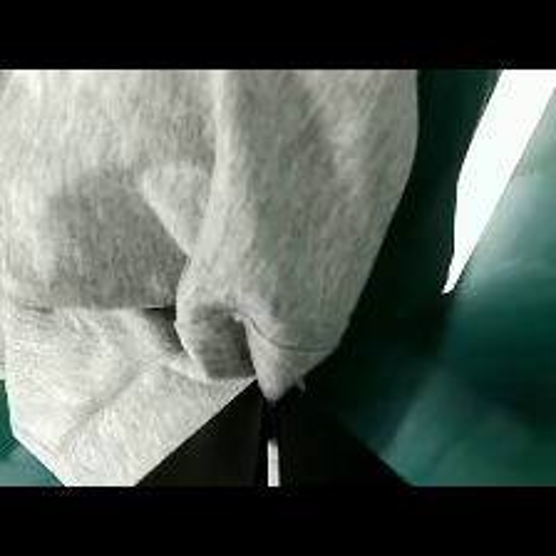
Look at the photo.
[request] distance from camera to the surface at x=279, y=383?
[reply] Estimated at 15.3 centimetres.
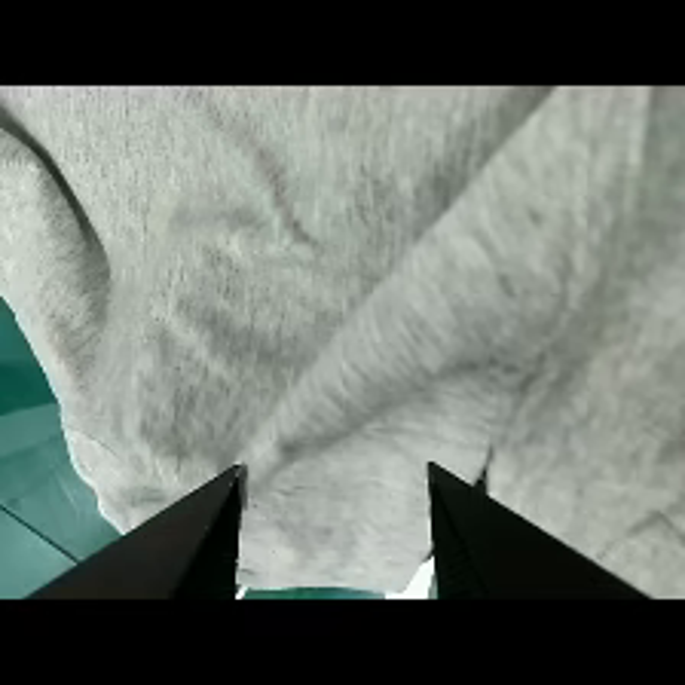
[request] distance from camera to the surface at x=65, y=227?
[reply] Estimated at 30.5 centimetres.
